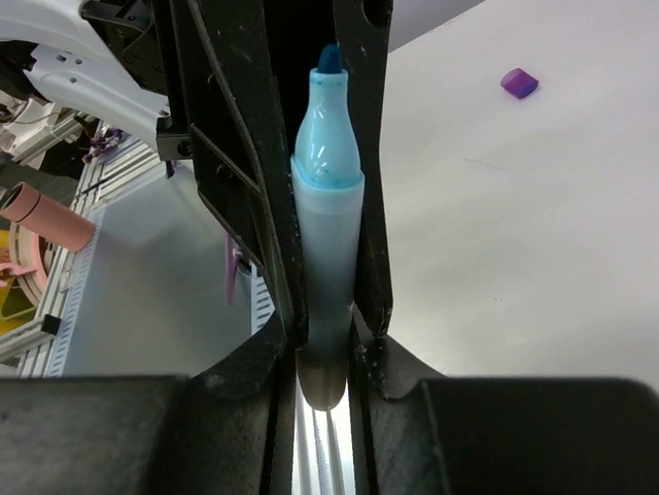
how far away is pixel x=111, y=237 from the camera in this shot
(in cm) Leave out the unit.
71.2
What's the camera's distance to pixel x=314, y=278, in cm? Leave out the unit.
9.6
Pixel x=611, y=140 — depth, in cm? Leave out the unit.
36.7
What's the range from the camera to pixel x=497, y=296, in cm? Leave out the unit.
34.7
